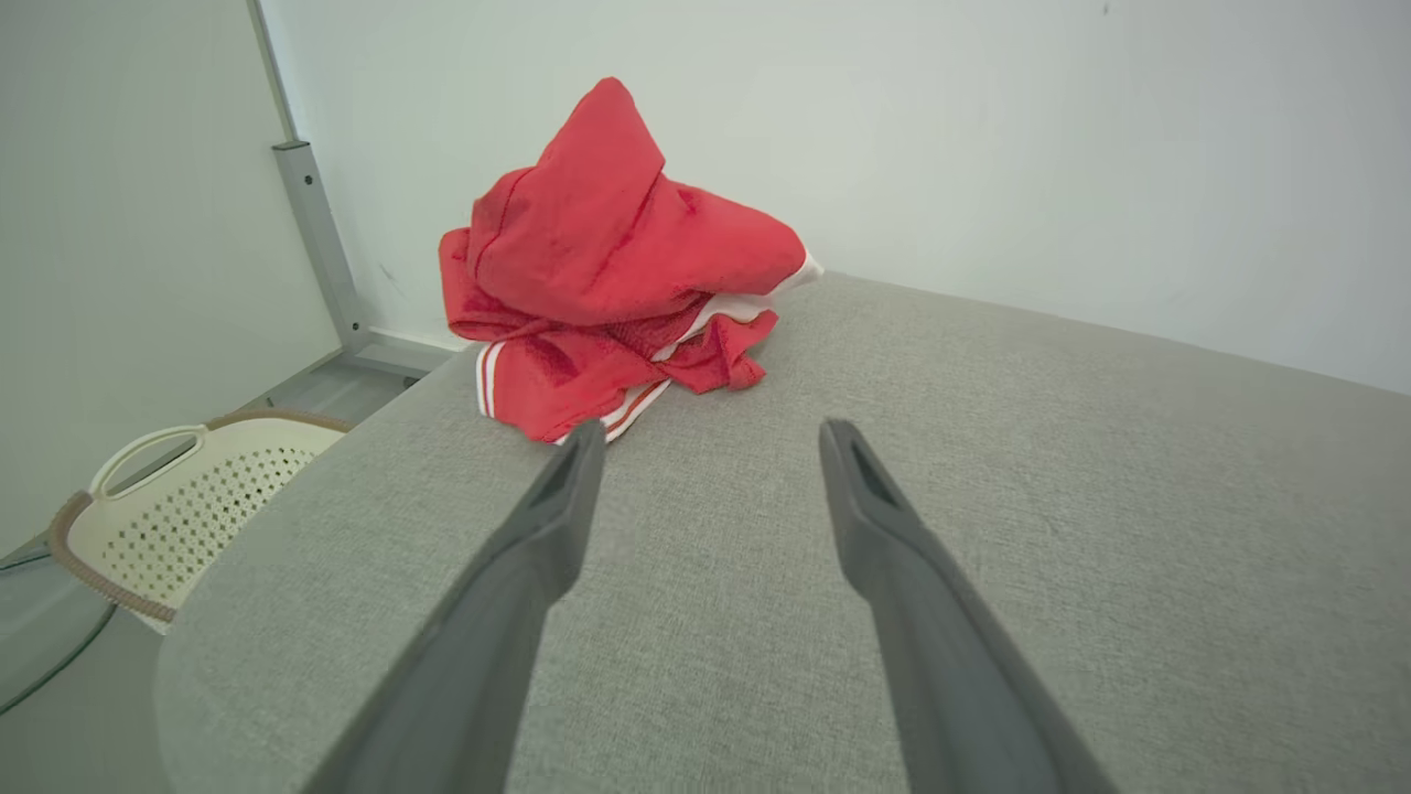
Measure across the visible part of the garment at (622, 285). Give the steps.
Real size ≈ 16.6 cm
Edge pixels: (500, 419), (707, 192)
Size in the image = √((707 - 500)² + (419 - 192)²) = 307 px
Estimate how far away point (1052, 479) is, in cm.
26.3
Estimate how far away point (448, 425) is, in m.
0.297
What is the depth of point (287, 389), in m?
0.732
